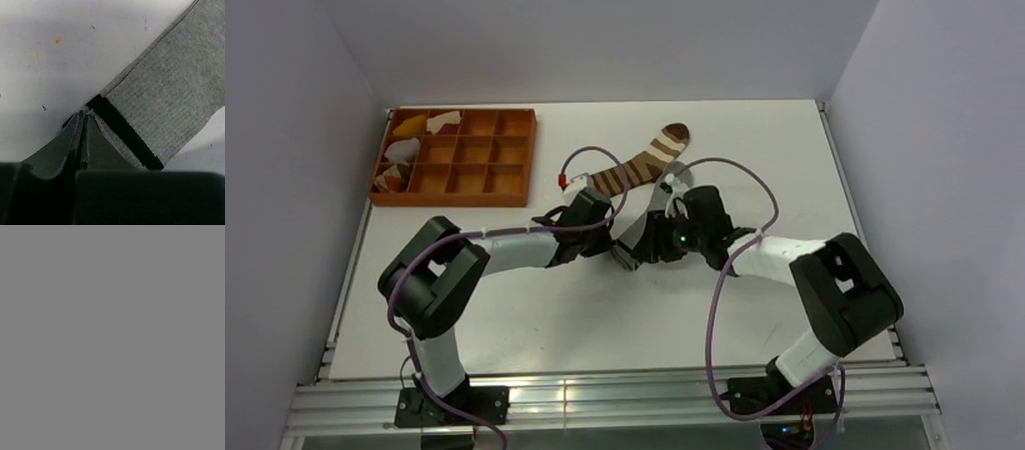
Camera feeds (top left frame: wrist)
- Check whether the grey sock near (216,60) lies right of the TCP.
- yes
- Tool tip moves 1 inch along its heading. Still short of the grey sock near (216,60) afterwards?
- yes
